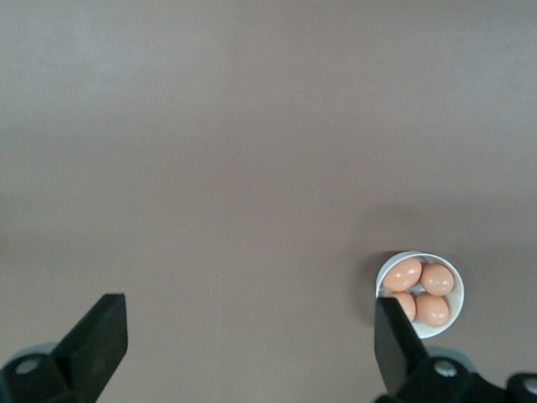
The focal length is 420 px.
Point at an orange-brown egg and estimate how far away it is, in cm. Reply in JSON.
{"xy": [431, 308], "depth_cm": 56.3}
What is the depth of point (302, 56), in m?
0.571
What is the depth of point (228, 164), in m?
0.585
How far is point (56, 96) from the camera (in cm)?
57.2
